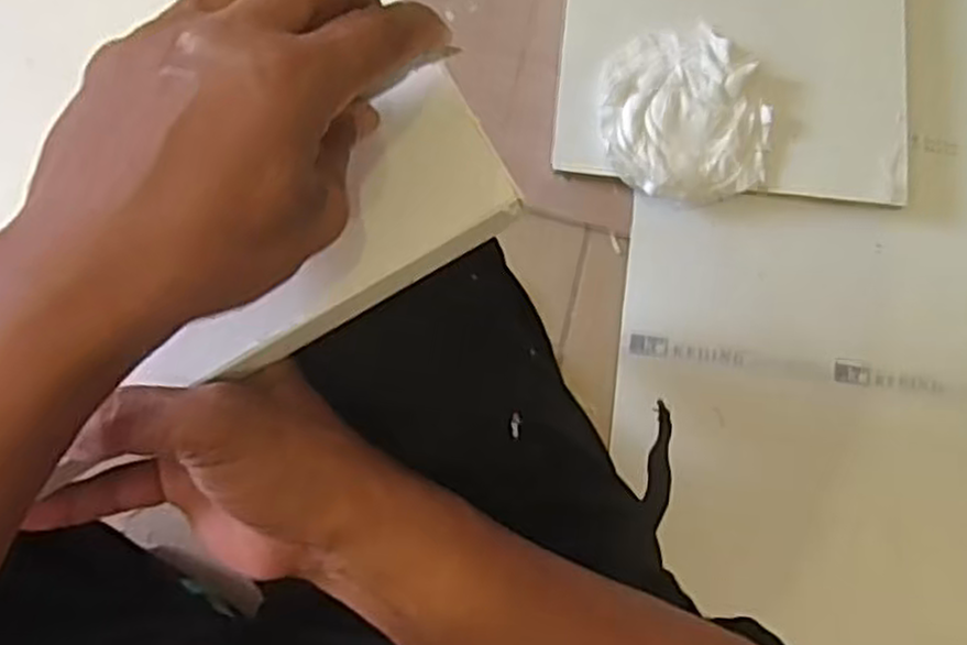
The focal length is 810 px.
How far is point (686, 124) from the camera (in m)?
0.819
